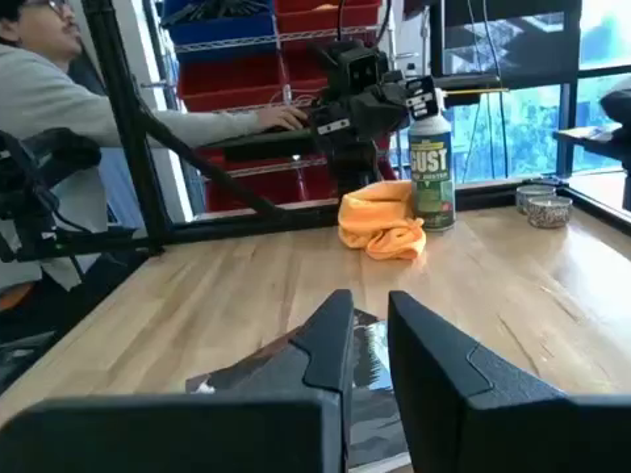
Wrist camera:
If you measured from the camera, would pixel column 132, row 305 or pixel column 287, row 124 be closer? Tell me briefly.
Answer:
Pixel column 132, row 305 is the nearer one.
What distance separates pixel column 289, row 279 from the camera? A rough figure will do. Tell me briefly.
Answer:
Estimated at 575 millimetres.
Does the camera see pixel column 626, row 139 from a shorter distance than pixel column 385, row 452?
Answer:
no
